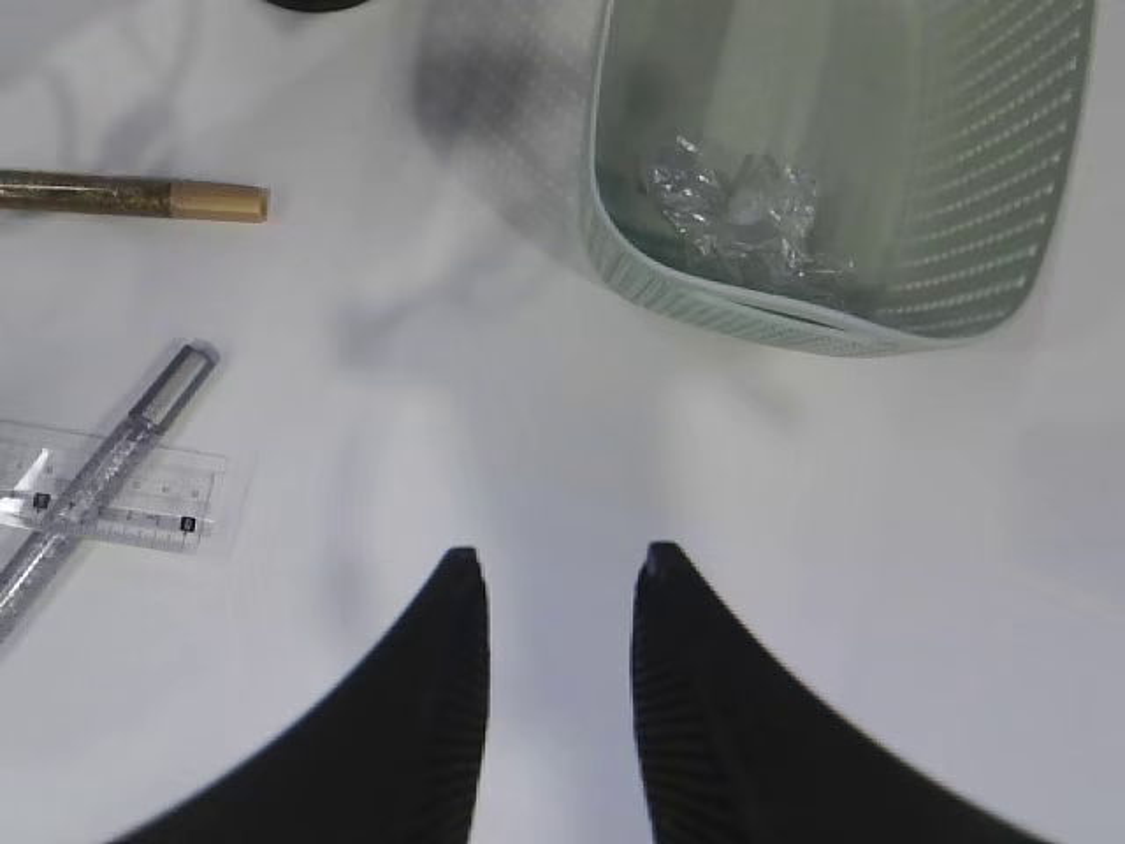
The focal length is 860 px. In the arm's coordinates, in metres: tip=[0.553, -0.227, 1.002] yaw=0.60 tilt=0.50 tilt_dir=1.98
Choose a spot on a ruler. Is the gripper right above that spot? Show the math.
Ruler: pixel (162, 510)
Spot straight below the gripper: (491, 491)
Error right in the picture ≈ -0.118 m
Error up in the picture ≈ -0.005 m
Picture right, in the arm's axes = (cos(yaw), sin(yaw)) = (cos(0.60), sin(0.60)) = (0.825, 0.565)
Picture up, in the arm's axes = (-sin(yaw), cos(yaw)) = (-0.565, 0.825)
Move = error right × picture right + error up × picture up = -0.118 × (0.825, 0.565) + (-0.005) × (-0.565, 0.825) = (-0.095, -0.071) m
Goal = tip + move = (0.553, -0.227) + (-0.095, -0.071) = (0.458, -0.298) m
Length of the move = √((-0.095)² + (-0.071)²) = 0.119 m
Lined up (within 0.02 m)? 0.119 ≥ 0.02, so no
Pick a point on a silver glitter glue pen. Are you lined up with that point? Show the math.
Silver glitter glue pen: pixel (37, 563)
Spot straight below the gripper: (491, 491)
Error right in the picture ≈ -0.157 m
Error up in the picture ≈ -0.022 m
Picture right, in the arm's axes = (cos(yaw), sin(yaw)) = (cos(0.60), sin(0.60)) = (0.825, 0.565)
Picture up, in the arm's axes = (-sin(yaw), cos(yaw)) = (-0.565, 0.825)
Move = error right × picture right + error up × picture up = -0.157 × (0.825, 0.565) + (-0.022) × (-0.565, 0.825) = (-0.117, -0.107) m
Goal = tip + move = (0.553, -0.227) + (-0.117, -0.107) = (0.436, -0.334) m
Length of the move = √((-0.117)² + (-0.107)²) = 0.159 m
Lined up (within 0.02 m)? 0.159 ≥ 0.02, so no
